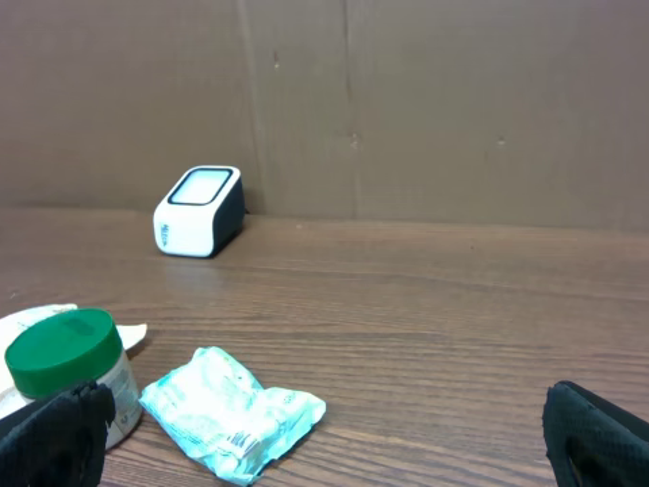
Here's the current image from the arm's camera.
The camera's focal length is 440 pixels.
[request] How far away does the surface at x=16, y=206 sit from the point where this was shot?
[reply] 0.851 meters or so.
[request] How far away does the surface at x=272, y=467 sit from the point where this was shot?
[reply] 0.290 meters or so.
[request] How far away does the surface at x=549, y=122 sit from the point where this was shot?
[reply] 0.525 meters or so.
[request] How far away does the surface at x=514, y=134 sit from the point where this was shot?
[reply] 0.543 meters or so.
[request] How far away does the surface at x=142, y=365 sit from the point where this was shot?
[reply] 0.394 meters or so.
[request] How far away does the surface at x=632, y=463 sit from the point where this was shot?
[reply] 0.067 meters or so.
